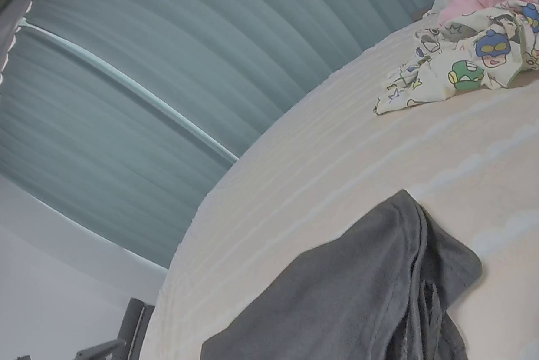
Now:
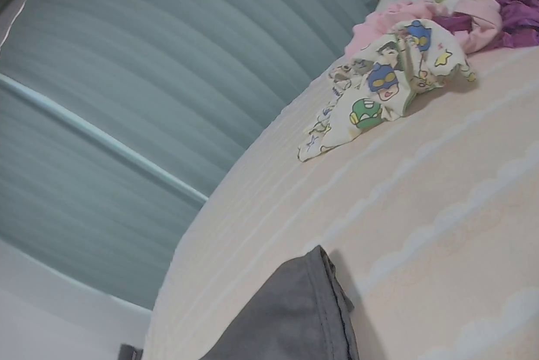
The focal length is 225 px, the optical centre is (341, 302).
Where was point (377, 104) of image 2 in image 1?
[480, 69]
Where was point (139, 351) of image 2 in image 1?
[149, 307]
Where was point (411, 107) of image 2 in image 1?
[516, 80]
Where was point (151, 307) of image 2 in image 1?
[166, 264]
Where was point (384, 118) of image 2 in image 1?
[484, 84]
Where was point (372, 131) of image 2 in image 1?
[470, 94]
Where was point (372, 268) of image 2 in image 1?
[507, 222]
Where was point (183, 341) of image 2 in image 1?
[209, 295]
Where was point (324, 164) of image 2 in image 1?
[412, 117]
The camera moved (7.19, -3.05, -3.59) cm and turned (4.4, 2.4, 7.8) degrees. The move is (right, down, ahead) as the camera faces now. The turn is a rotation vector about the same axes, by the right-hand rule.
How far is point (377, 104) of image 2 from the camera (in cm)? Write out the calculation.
Same point in image 1: (480, 69)
Lens distortion: too large to triangulate
Depth by eye ≈ 21.7 cm
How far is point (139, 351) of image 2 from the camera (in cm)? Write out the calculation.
Same point in image 1: (149, 307)
Lens distortion: too large to triangulate
Depth by eye ≈ 173.9 cm
